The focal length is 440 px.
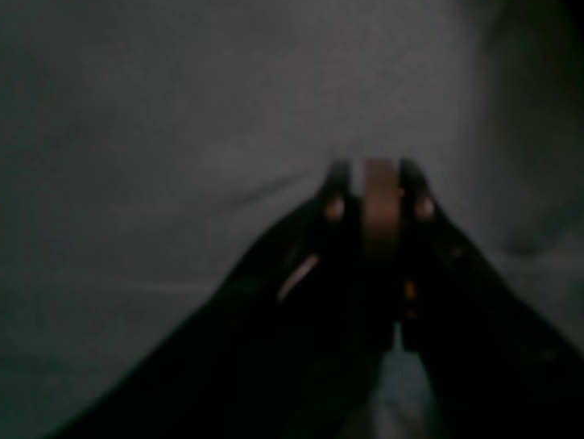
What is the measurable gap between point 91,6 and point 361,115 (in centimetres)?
8.3

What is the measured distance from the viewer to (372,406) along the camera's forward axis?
112 mm

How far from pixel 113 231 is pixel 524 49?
12.5 centimetres

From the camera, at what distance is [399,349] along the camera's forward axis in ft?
0.36

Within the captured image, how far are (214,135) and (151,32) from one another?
0.04 m

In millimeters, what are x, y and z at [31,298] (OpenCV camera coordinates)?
(-68, 21, 130)

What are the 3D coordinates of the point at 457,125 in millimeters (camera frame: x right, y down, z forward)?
(46, -26, 117)

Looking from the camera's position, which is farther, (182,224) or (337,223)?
(182,224)

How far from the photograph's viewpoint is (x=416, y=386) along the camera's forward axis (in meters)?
0.11

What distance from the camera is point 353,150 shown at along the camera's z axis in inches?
4.77

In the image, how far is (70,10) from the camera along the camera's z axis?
139 millimetres

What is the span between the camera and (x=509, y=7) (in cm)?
11.9

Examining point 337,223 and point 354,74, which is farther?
point 354,74

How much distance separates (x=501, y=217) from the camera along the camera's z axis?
113mm

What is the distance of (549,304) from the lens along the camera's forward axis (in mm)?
108

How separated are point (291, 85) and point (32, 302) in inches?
3.55

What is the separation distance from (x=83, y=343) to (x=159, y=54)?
8.1 cm

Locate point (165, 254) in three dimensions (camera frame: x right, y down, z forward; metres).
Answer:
(-0.033, 0.010, 0.126)

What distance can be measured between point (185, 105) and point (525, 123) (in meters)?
0.10

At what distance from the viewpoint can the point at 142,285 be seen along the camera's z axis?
0.13m

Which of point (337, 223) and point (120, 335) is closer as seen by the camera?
point (337, 223)
